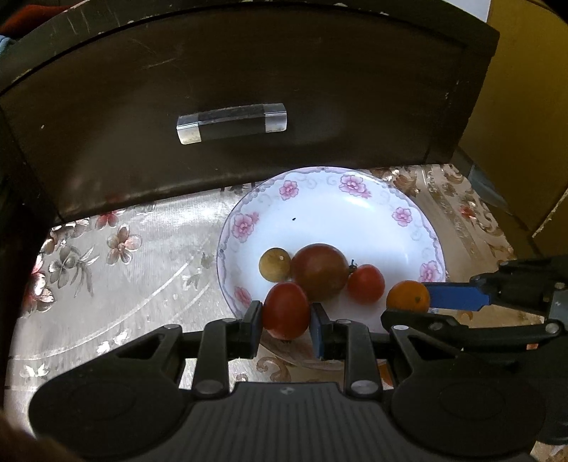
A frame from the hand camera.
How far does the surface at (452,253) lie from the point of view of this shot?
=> 23 centimetres.
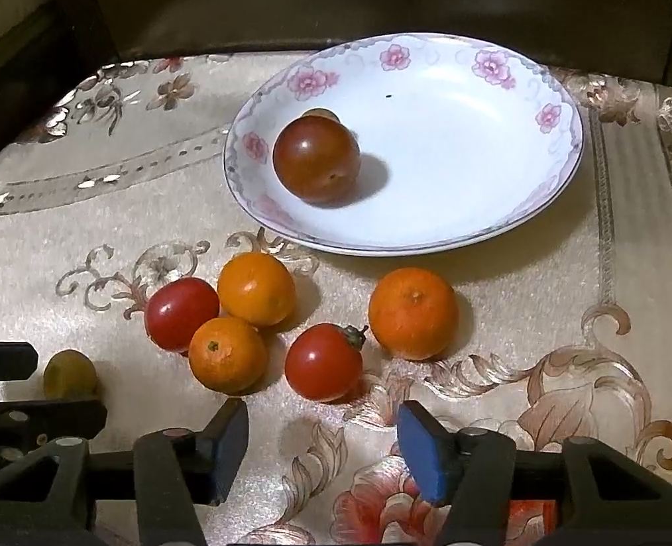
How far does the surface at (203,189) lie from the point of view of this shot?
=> 28 centimetres.
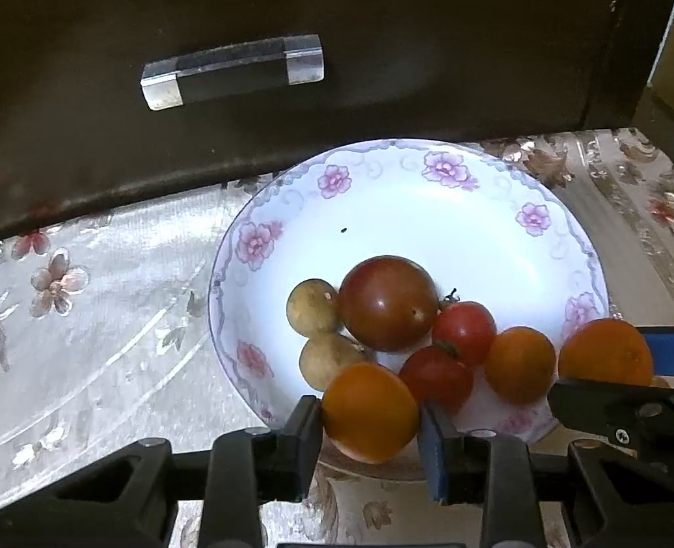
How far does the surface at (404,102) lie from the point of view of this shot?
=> 27 centimetres.
